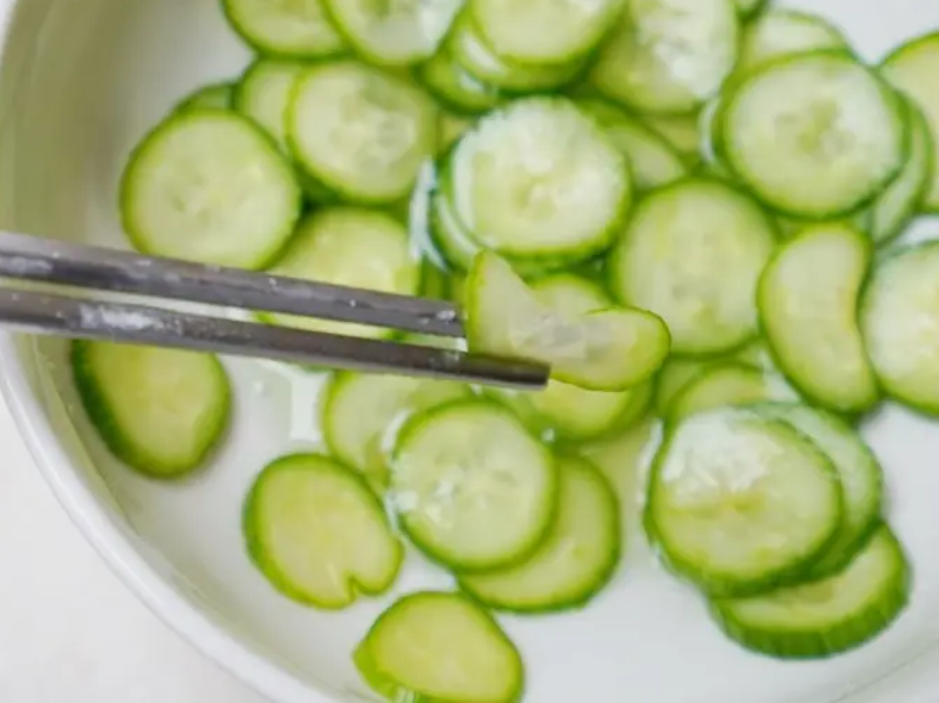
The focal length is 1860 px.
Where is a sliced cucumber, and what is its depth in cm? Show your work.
Pixel: (561, 331)
Opposite edges: (465, 298), (660, 364)
Span in the image = √((660 - 465)² + (364 - 298)²) = 206 px
True span ≈ 3.5 cm
Distance = focal length · true span / span in the image = 1860 · 3.5 / 206 = 31.6 cm
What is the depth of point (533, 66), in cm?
36.4
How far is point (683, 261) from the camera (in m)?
0.364
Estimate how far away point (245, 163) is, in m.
0.367
